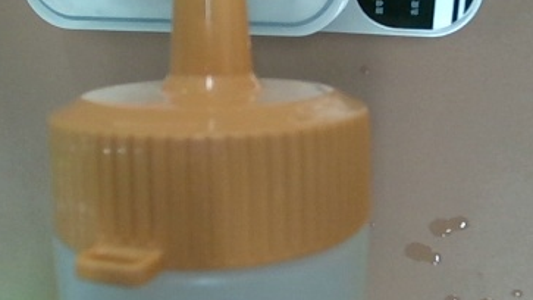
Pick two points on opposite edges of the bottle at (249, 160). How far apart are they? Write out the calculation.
True size ≈ 5.1 cm
Edges: (52, 160), (369, 160)
Size in the image = 369 - 52 = 317 px
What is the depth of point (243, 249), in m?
0.075
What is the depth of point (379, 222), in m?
0.310
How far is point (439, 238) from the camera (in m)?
0.306
